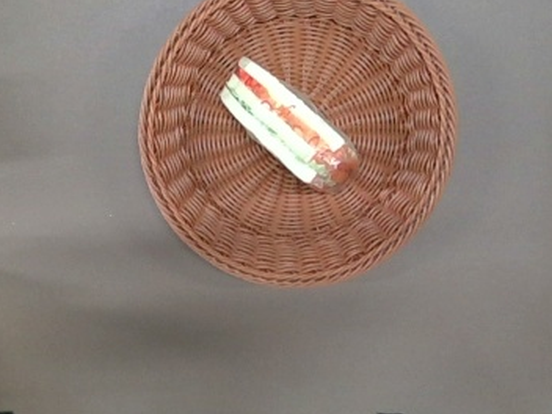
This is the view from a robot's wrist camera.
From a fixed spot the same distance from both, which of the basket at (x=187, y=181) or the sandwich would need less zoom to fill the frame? The basket.
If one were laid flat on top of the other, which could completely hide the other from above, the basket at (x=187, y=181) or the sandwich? The basket.
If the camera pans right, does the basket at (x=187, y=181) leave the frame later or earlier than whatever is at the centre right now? Earlier.
